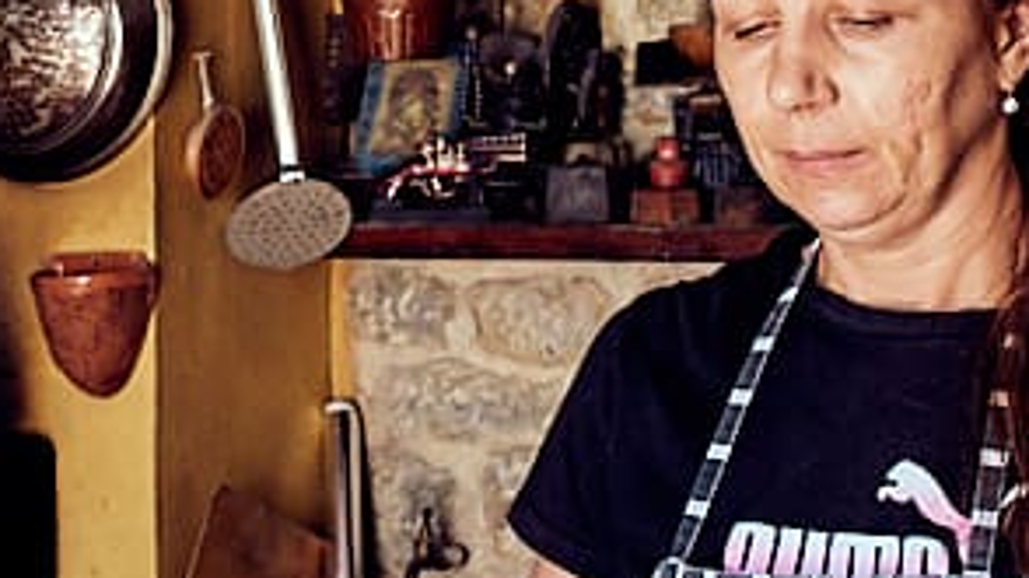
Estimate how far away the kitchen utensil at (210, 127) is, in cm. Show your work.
Opposite edges: (211, 54), (204, 201)
Actual size ≈ 20.9 cm
Apparent size = sqrt((211 - 204)^2 + (201 - 54)^2) = 147 px
Focal length ≈ 3140 px
Distance from the camera = focal length * actual size / apparent size = 3140 * 20.9 / 147 = 446.4 cm
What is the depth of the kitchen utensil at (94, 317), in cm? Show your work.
Opposite edges: (94, 250), (93, 400)
Actual size ≈ 20.8 cm
Apparent size = sqrt((94 - 93)^2 + (400 - 250)^2) = 150 px
Distance from the camera = focal length * actual size / apparent size = 3140 * 20.8 / 150 = 435.4 cm
